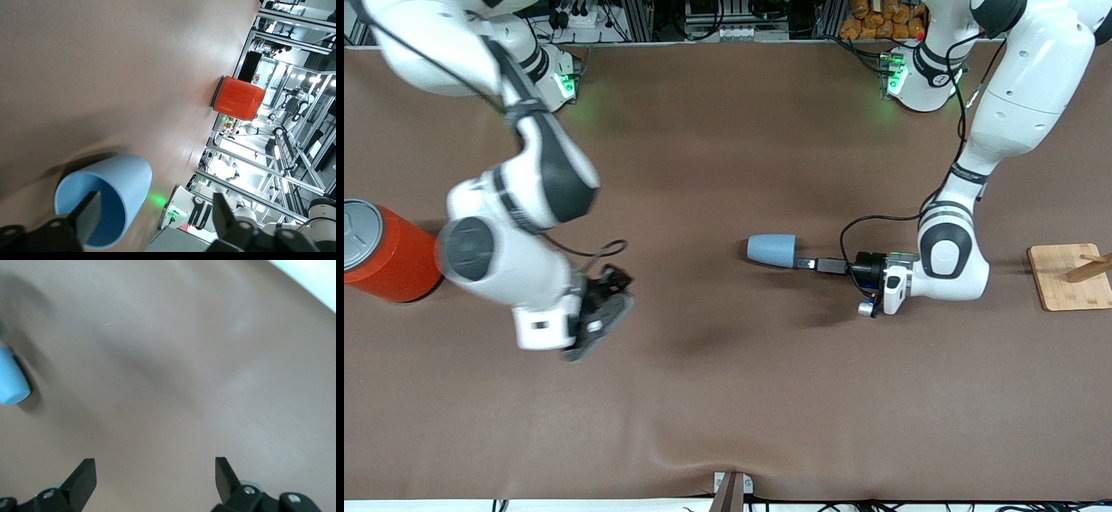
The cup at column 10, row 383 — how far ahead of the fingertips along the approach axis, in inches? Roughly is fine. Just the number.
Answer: 9
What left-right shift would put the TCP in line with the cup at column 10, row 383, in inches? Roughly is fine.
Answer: 12 left
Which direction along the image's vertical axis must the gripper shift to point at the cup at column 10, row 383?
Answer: up
